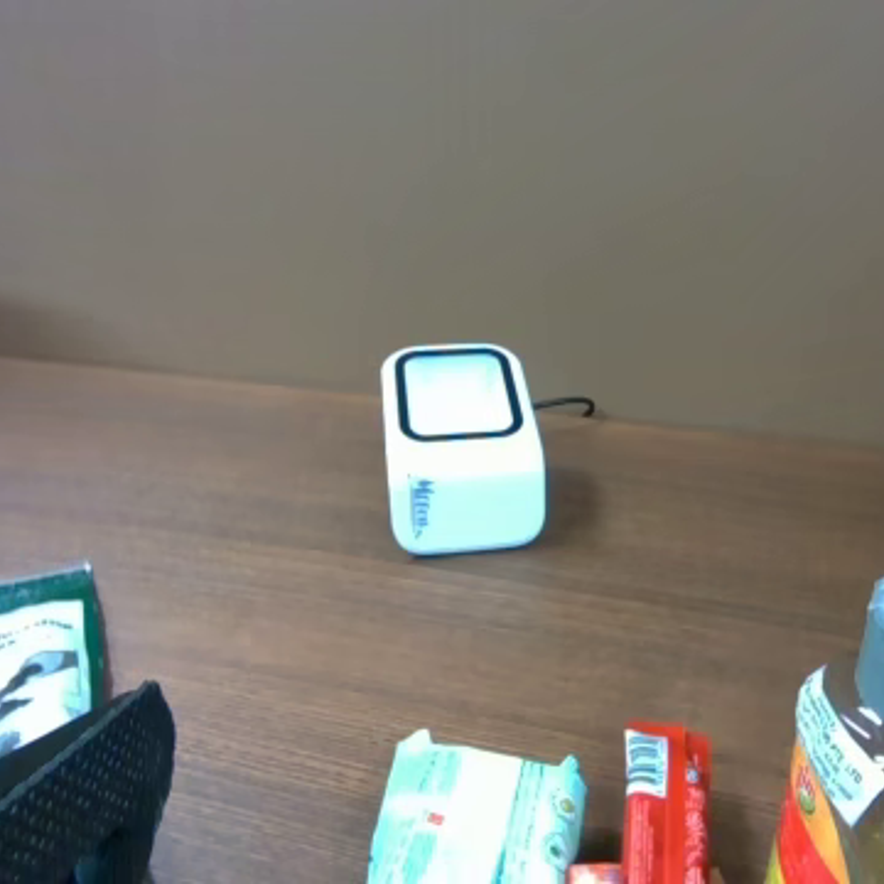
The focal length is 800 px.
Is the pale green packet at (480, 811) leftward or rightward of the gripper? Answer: left
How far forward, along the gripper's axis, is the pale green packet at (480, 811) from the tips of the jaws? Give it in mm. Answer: 120
